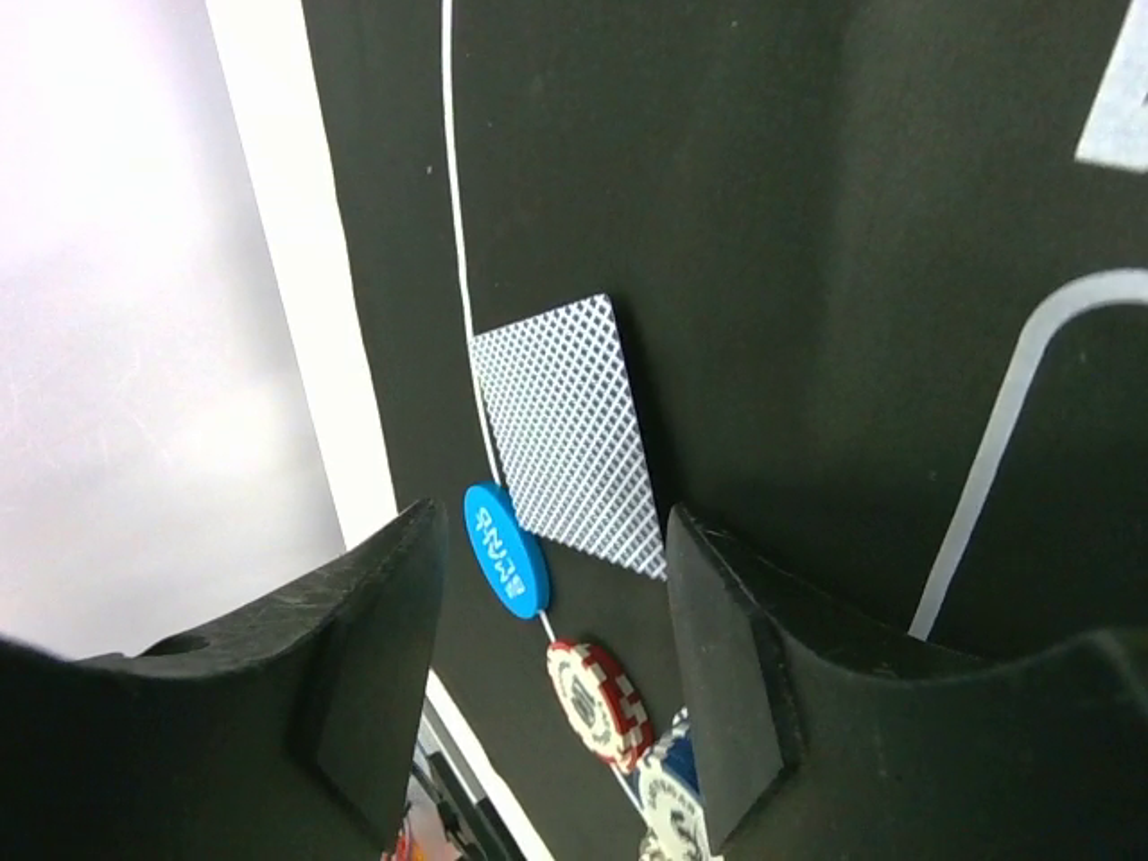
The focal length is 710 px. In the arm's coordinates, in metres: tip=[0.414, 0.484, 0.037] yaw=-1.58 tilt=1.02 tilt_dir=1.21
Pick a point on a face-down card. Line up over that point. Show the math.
Face-down card: at (574, 431)
Where the gripper would land: (643, 480)
Error right in the picture ≈ -0.028 m
Error up in the picture ≈ -0.002 m
Picture right, in the arm's axes = (cos(yaw), sin(yaw)) = (cos(-1.58), sin(-1.58)) = (-0.009, -1.000)
Picture up, in the arm's axes = (-sin(yaw), cos(yaw)) = (1.000, -0.009)
Move = error right · picture right + error up · picture up = -0.028 · (-0.009, -1.000) + (-0.002) · (1.000, -0.009) = (-0.002, 0.028) m
New position = tip + move = (0.414, 0.484) + (-0.002, 0.028) = (0.412, 0.512) m
Length of the move = √((-0.002)² + 0.028²) = 0.028 m
Lined up already (within 0.02 m)? 0.028 ≥ 0.02, so no
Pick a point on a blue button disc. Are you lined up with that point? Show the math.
Blue button disc: at (501, 551)
Where the gripper would land: (643, 480)
Error right in the picture ≈ -0.066 m
Error up in the picture ≈ -0.072 m
Picture right, in the arm's axes = (cos(yaw), sin(yaw)) = (cos(-1.58), sin(-1.58)) = (-0.009, -1.000)
Picture up, in the arm's axes = (-sin(yaw), cos(yaw)) = (1.000, -0.009)
Move = error right · picture right + error up · picture up = -0.066 · (-0.009, -1.000) + (-0.072) · (1.000, -0.009) = (-0.071, 0.067) m
New position = tip + move = (0.414, 0.484) + (-0.071, 0.067) = (0.343, 0.551) m
Length of the move = √((-0.071)² + 0.067²) = 0.098 m
Lined up (within 0.02 m)? 0.098 ≥ 0.02, so no
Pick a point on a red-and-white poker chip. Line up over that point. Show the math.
Red-and-white poker chip: at (607, 702)
Where the gripper would land: (643, 480)
Error right in the picture ≈ 0.000 m
Error up in the picture ≈ -0.077 m
Picture right, in the arm's axes = (cos(yaw), sin(yaw)) = (cos(-1.58), sin(-1.58)) = (-0.009, -1.000)
Picture up, in the arm's axes = (-sin(yaw), cos(yaw)) = (1.000, -0.009)
Move = error right · picture right + error up · picture up = 0.000 · (-0.009, -1.000) + (-0.077) · (1.000, -0.009) = (-0.077, 0.001) m
New position = tip + move = (0.414, 0.484) + (-0.077, 0.001) = (0.337, 0.485) m
Length of the move = √((-0.077)² + 0.001²) = 0.077 m
Lined up already (within 0.02 m)? 0.077 ≥ 0.02, so no
